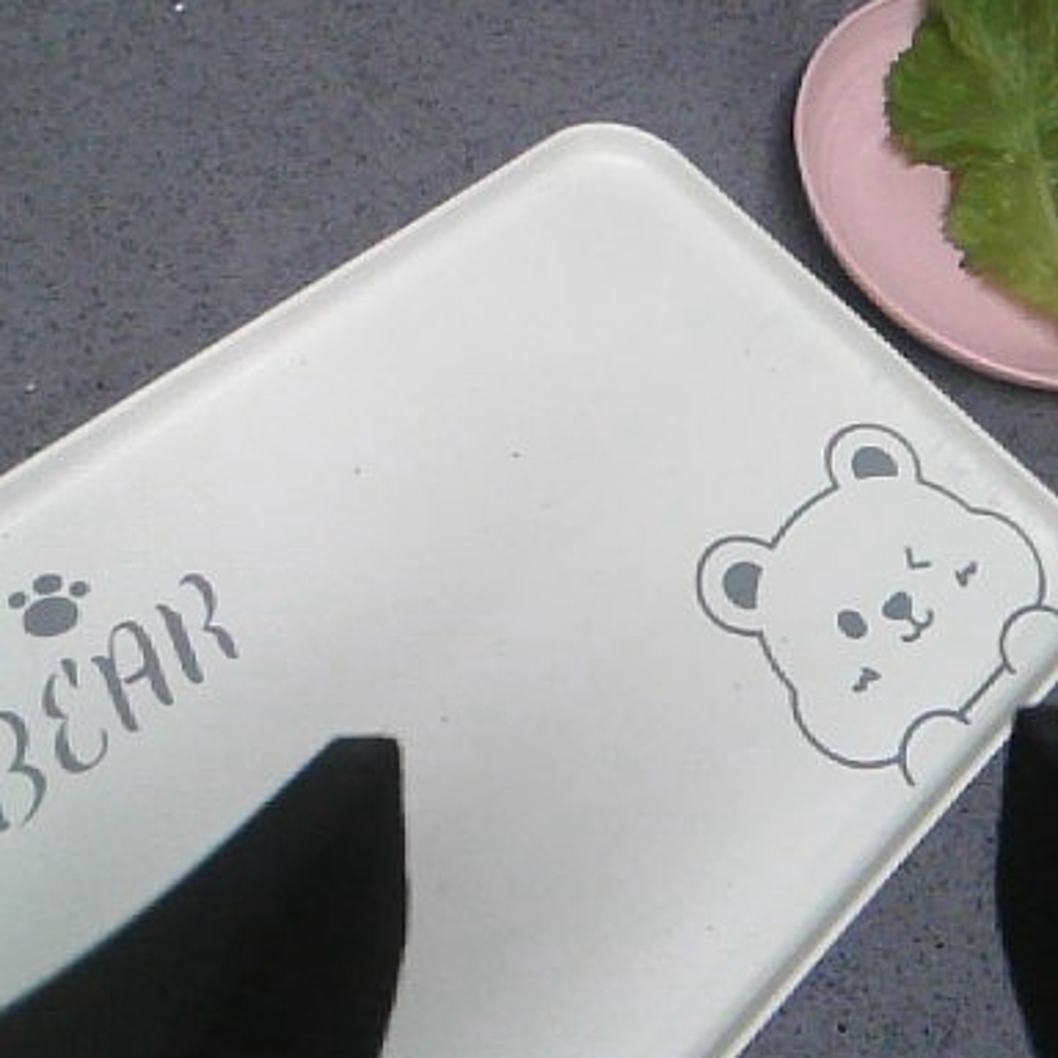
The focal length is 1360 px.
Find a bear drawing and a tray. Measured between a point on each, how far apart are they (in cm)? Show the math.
Bear drawing: at (883, 602), depth: about 46.3 cm
Tray: at (566, 500), depth: about 45.6 cm
Gap across the image: about 11.3 cm
Depth gap = 46.3 - 45.6 = 0.7 cm
Total distance = sqrt(gap across the image^2 + depth gap^2) = sqrt(11.3^2 + 0.7^2) = 11.3 cm
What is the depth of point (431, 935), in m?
0.384
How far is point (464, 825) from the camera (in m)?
0.400
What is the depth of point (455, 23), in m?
0.551
